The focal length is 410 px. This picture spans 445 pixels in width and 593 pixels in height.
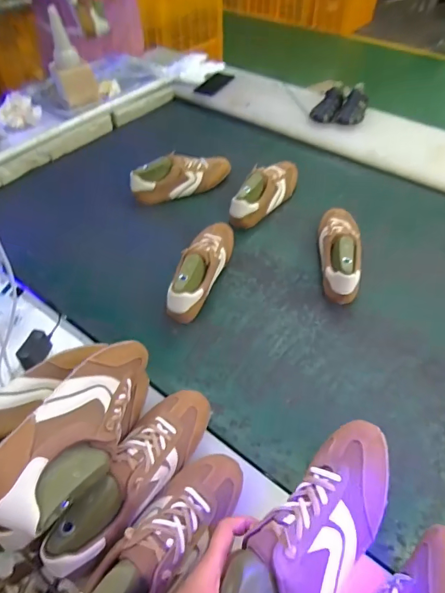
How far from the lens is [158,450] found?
0.522 meters

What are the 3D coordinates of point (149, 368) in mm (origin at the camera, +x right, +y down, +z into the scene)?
(-124, 122, 691)

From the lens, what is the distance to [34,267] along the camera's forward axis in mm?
889

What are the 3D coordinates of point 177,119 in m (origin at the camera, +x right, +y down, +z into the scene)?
(-0.146, -0.568, 1.303)

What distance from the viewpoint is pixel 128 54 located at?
1.437m

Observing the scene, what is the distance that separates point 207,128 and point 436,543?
1.180 metres

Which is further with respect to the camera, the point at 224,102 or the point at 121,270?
the point at 224,102

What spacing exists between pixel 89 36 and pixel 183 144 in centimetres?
41.1

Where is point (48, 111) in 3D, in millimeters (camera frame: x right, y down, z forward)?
(-515, -546, 1197)

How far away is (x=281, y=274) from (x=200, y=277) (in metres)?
0.197

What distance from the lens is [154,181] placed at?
0.992m

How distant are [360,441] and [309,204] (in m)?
0.724

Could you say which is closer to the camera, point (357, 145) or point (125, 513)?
point (125, 513)

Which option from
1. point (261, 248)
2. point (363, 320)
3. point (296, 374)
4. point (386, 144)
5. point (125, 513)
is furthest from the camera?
point (386, 144)

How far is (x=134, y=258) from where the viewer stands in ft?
2.937

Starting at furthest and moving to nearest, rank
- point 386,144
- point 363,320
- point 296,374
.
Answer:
point 386,144 > point 363,320 > point 296,374

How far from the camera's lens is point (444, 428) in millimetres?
660

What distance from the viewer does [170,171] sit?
100.4 centimetres

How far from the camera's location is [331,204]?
3.382 feet

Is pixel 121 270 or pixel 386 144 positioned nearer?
pixel 121 270

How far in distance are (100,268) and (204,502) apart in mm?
552

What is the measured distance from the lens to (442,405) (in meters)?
0.687

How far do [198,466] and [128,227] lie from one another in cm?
61.3
